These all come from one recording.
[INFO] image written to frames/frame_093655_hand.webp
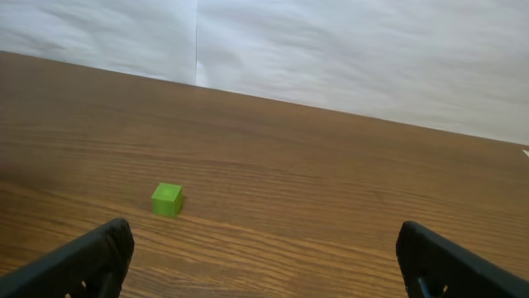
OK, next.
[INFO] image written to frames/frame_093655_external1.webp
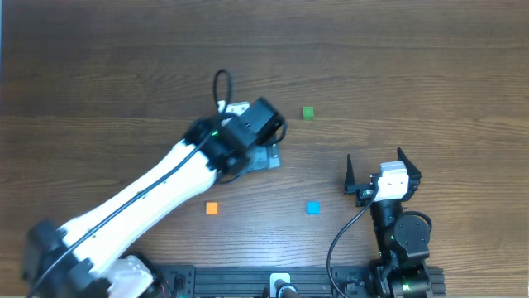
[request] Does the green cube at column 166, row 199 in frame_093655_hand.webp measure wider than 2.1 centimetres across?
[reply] yes
